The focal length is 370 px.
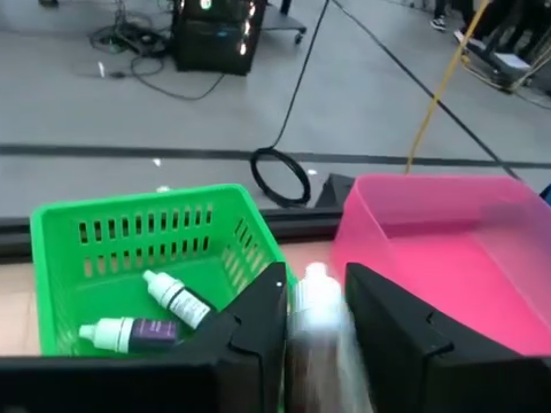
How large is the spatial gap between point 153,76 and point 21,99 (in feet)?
2.150

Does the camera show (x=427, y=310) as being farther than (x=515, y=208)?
No

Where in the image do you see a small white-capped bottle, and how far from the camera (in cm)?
[313,316], 8.7 cm

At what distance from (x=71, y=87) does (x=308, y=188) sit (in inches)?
49.18

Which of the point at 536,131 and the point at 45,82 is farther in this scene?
the point at 536,131

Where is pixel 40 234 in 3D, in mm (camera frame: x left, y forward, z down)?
(109, 172, 13)

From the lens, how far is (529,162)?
261.6 centimetres

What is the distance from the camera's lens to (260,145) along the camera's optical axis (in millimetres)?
1860

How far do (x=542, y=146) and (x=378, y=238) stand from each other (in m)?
3.389

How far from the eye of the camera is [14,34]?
1.964m

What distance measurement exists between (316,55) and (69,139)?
6.664 ft

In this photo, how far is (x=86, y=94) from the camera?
1773 mm

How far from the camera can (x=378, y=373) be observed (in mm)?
79

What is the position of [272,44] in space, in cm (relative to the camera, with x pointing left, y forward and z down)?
(2.2, 282.6, -122.9)

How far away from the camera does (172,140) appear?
1.701 meters

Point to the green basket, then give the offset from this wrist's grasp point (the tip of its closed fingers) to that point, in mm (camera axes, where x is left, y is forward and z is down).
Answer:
(139,270), offset (96, 122, 19)

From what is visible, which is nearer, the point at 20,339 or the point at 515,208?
the point at 20,339

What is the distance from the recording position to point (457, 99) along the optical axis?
10.180 feet

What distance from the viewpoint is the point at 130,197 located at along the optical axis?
0.202 m
